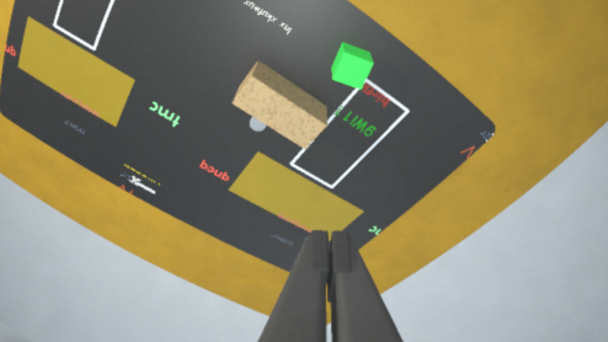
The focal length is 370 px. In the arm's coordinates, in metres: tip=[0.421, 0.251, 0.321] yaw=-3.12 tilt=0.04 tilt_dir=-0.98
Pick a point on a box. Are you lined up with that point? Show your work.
Box: pixel (281, 105)
Going straight down, the gripper lands at: (324, 18)
Gap right in the image: about -0.036 m
Gap up in the image: about -0.075 m
Image right, in the arm's axes = (cos(yaw), sin(yaw)) = (cos(-3.12), sin(-3.12)) = (-1.000, -0.022)
Image up, in the arm's axes = (-sin(yaw), cos(yaw)) = (0.022, -1.000)
Move = gap right * image right + gap up * image up = -0.036 * (-1.000, -0.022) + (-0.075) * (0.022, -1.000) = (0.034, 0.076) m
Target = tip + move = (0.421, 0.251) + (0.034, 0.076) = (0.455, 0.327) m
Length of the move = sqrt(0.034^2 + 0.076^2) = 0.083 m
Lined up (within 0.02 m)? 0.083 >= 0.02, so no
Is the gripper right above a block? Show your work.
Block: pixel (352, 65)
Going straight down, the gripper lands at: (324, 18)
Gap right in the image: about 0.028 m
Gap up in the image: about -0.036 m
Image right, in the arm's axes = (cos(yaw), sin(yaw)) = (cos(-3.12), sin(-3.12)) = (-1.000, -0.022)
Image up, in the arm's axes = (-sin(yaw), cos(yaw)) = (0.022, -1.000)
Move = gap right * image right + gap up * image up = 0.028 * (-1.000, -0.022) + (-0.036) * (0.022, -1.000) = (-0.029, 0.035) m
Target = tip + move = (0.421, 0.251) + (-0.029, 0.035) = (0.392, 0.286) m
Length of the move = sqrt((-0.029)^2 + 0.035^2) = 0.045 m
Lined up (within 0.02 m)? 0.045 >= 0.02, so no
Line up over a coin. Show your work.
Coin: pixel (256, 124)
Going straight down, the gripper lands at: (324, 18)
Gap right in the image: about -0.067 m
Gap up in the image: about -0.122 m
Image right, in the arm's axes = (cos(yaw), sin(yaw)) = (cos(-3.12), sin(-3.12)) = (-1.000, -0.022)
Image up, in the arm's axes = (-sin(yaw), cos(yaw)) = (0.022, -1.000)
Move = gap right * image right + gap up * image up = -0.067 * (-1.000, -0.022) + (-0.122) * (0.022, -1.000) = (0.064, 0.123) m
Target = tip + move = (0.421, 0.251) + (0.064, 0.123) = (0.485, 0.374) m
Length of the move = sqrt(0.064^2 + 0.123^2) = 0.139 m
Lined up before the move (within 0.02 m)? 0.139 >= 0.02, so no
